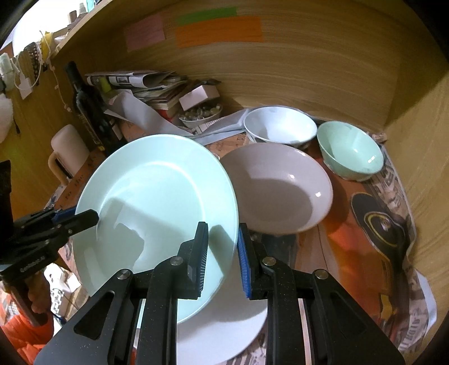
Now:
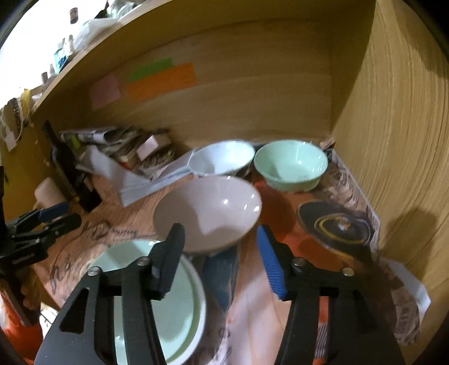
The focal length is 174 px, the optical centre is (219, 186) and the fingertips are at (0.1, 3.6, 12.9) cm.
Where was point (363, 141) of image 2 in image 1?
[419, 153]
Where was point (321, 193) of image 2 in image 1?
[370, 187]
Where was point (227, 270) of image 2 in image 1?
[285, 253]
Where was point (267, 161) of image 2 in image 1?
[325, 139]
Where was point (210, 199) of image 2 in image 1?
[270, 169]
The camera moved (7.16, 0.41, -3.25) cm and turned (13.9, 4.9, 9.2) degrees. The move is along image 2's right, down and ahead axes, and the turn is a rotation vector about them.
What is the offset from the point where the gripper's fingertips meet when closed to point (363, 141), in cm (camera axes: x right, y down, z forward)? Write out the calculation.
Same point in image 1: (419, 153)
Lens distortion: too large to triangulate
Depth ≈ 20.4 cm
Right of the camera ≈ 23.4 cm
Down from the camera ≈ -7.4 cm
From the fingertips = (right, down, depth) − fingertips = (23.4, -7.4, 20.4) − (0.1, 3.6, 12.9) = (23.3, -11.0, 7.5) cm
Between the fingers? no
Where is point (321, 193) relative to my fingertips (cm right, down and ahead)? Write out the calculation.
Same point in image 1: (370, 187)
Lens distortion: too large to triangulate
Depth ≈ 28.7 cm
Right of the camera ≈ 19.1 cm
Down from the camera ≈ 1.2 cm
From the fingertips = (right, down, depth) − fingertips = (19.1, 1.2, 28.7) − (0.1, 3.6, 12.9) = (19.0, -2.4, 15.8) cm
Between the fingers? no
